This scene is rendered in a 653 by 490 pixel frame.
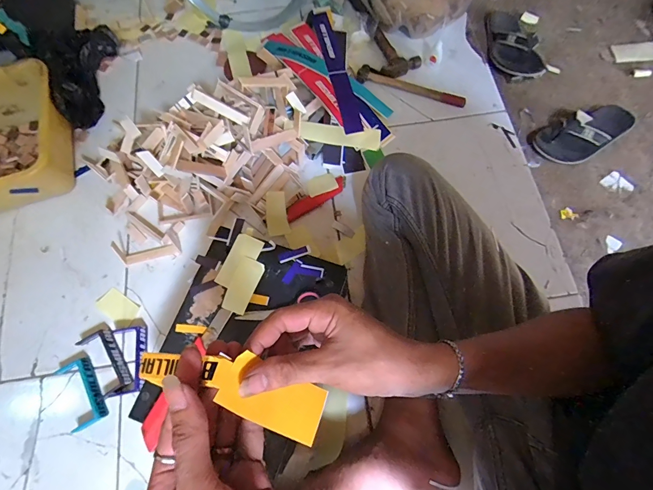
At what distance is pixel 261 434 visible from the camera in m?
0.245

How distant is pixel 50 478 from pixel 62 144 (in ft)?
1.917

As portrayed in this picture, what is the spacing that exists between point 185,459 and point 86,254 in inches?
23.62

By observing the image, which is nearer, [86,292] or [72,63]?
[86,292]

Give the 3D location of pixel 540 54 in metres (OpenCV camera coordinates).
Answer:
(0.553, -0.492, 0.894)

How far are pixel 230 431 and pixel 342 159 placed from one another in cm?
54.8

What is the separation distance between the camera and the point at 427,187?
0.525 m

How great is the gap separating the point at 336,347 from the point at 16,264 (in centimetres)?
70.7

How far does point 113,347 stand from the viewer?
588 mm

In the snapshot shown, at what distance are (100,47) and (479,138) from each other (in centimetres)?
82.9

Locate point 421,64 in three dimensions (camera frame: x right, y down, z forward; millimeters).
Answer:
(205, -391, 751)

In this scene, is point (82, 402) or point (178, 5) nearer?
point (82, 402)

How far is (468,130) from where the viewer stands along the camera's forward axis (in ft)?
2.374

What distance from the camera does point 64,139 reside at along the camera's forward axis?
68.3cm

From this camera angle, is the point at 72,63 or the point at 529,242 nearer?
the point at 529,242

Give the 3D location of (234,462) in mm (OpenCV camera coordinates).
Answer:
(-63, 149, 238)

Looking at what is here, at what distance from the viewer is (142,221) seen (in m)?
0.664

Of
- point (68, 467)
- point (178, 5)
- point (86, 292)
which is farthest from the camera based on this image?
point (178, 5)

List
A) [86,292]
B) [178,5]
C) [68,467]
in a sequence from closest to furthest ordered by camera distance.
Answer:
[68,467], [86,292], [178,5]

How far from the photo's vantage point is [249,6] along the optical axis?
827 millimetres

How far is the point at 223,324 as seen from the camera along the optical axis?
1.535 feet

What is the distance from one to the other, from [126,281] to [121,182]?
7.27 inches

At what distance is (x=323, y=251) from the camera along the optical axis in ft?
2.109
